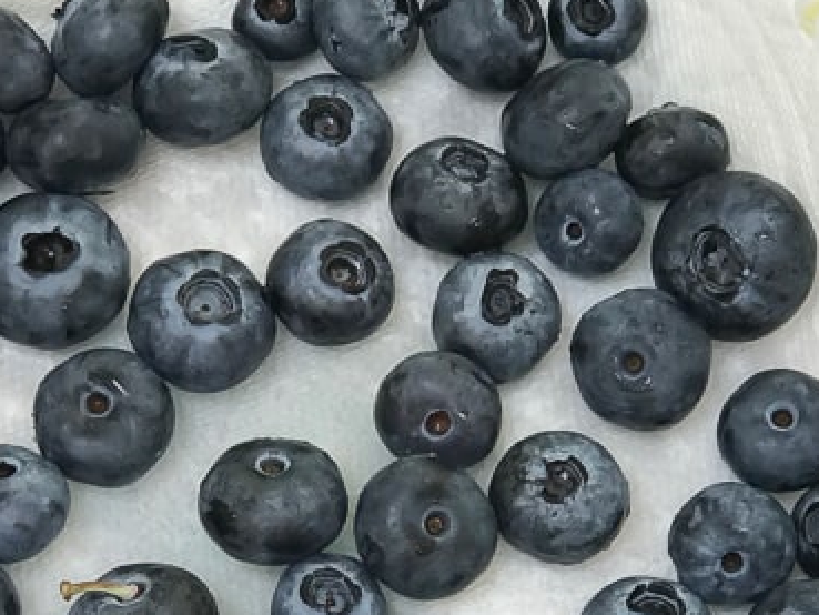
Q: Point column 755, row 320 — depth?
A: Around 306 mm.
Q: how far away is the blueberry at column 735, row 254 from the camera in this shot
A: It's 305 mm away.
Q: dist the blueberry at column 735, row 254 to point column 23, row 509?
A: I'd say 73 mm.
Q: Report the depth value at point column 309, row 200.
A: Its depth is about 317 mm.
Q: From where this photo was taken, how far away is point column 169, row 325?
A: 304 mm, roughly.
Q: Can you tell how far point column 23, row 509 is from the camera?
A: Looks like 301 mm.
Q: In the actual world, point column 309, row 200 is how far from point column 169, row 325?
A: It's about 23 mm.
